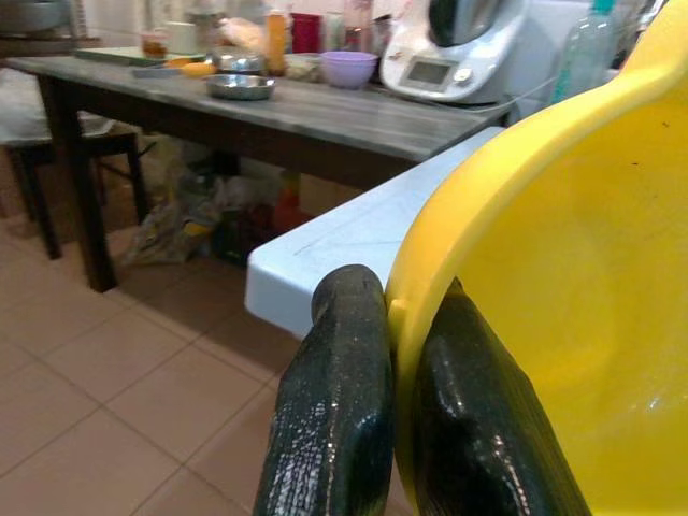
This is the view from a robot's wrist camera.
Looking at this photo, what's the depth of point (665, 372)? 13.5cm
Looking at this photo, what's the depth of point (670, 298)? 13.0cm
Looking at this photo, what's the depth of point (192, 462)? 95.7cm
